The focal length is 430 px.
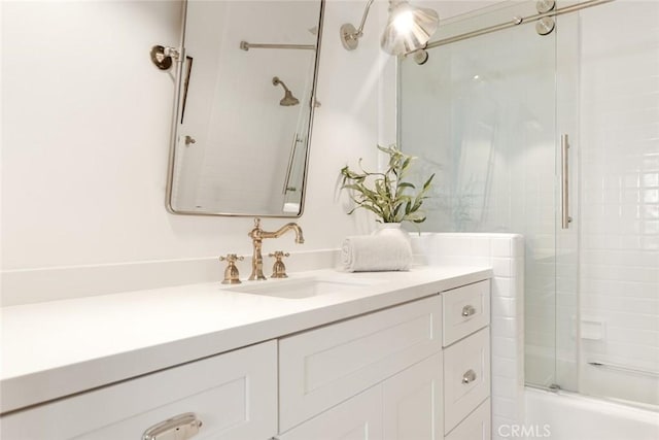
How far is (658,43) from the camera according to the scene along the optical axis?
6.54 ft

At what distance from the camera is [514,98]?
187 centimetres

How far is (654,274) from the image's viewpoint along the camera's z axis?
203 centimetres

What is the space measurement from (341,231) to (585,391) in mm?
1242

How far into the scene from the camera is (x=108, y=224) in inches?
40.9

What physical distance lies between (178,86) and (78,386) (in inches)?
34.1

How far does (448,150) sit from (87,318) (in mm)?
1660

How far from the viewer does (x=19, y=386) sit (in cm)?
46

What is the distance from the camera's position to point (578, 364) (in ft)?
6.16

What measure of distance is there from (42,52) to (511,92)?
1.70 metres

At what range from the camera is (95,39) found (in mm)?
1015

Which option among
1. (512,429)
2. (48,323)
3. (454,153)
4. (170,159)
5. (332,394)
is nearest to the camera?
(48,323)

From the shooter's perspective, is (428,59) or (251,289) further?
(428,59)

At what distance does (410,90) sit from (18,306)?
1.81 meters

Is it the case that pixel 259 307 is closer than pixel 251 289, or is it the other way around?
pixel 259 307

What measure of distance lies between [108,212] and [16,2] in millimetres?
469

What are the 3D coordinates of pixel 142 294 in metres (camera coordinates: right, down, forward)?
(-0.44, 0.18, 1.03)

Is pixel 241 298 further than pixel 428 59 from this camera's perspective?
No

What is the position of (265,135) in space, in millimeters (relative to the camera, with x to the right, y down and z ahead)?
(-212, -278, 1434)

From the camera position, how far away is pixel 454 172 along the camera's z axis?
6.52ft

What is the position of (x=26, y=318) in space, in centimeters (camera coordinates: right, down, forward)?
(-53, 17, 76)

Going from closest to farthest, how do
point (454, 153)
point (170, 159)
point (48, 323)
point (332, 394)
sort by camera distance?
point (48, 323) → point (332, 394) → point (170, 159) → point (454, 153)

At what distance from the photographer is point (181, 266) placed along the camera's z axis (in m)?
1.18
